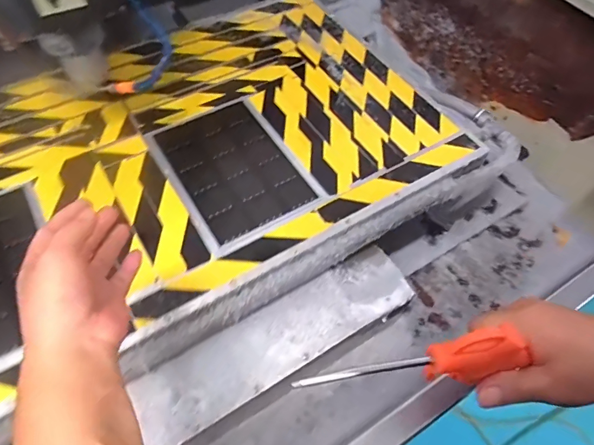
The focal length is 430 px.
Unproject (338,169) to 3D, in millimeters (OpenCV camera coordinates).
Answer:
(69, -88, 706)

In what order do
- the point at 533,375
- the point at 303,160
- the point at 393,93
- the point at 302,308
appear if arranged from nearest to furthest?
the point at 533,375 < the point at 302,308 < the point at 303,160 < the point at 393,93

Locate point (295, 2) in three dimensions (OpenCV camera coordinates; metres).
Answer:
(-0.003, -0.494, 0.959)

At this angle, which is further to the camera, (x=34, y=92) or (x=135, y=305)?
(x=34, y=92)

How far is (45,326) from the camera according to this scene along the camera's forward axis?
0.28m

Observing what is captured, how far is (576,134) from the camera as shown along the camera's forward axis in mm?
814

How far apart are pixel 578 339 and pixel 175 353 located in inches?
18.30

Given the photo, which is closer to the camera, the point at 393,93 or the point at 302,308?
the point at 302,308

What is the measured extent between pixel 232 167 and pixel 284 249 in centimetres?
17.6

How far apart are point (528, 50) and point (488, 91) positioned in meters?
0.14

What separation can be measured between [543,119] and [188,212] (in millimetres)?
724

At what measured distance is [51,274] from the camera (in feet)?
0.97

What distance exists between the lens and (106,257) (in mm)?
385

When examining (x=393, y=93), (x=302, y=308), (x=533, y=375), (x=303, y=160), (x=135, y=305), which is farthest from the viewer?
(x=393, y=93)

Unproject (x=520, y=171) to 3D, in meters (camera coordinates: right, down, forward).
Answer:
(0.489, -0.111, 0.936)

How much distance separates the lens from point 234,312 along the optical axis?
593 mm

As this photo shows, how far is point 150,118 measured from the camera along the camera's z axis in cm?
75.8

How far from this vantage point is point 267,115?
77.1cm

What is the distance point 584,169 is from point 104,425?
908 millimetres

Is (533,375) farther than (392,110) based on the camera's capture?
No

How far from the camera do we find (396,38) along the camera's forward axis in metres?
1.12

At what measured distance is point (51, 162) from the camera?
70.0cm

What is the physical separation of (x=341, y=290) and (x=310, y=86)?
15.86 inches
